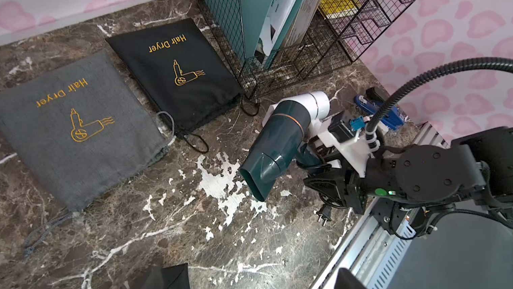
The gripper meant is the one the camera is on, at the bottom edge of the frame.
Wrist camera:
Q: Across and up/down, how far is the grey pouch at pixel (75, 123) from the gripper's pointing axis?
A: 308 millimeters left and 56 millimeters down.
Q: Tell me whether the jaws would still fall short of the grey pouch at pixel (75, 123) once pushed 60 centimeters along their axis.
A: No.
